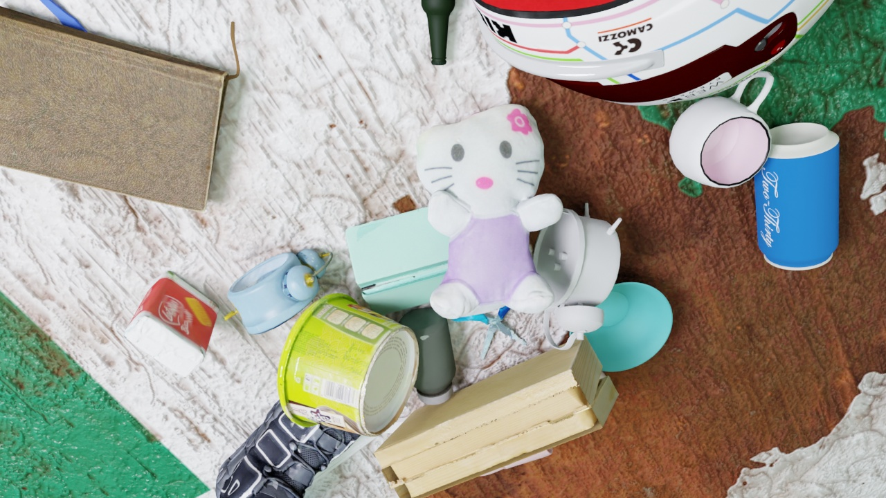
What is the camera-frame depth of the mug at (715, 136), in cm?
64.7
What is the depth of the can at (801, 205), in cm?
68.8
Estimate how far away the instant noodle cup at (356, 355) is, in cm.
67.1
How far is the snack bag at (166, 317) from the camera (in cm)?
66.2
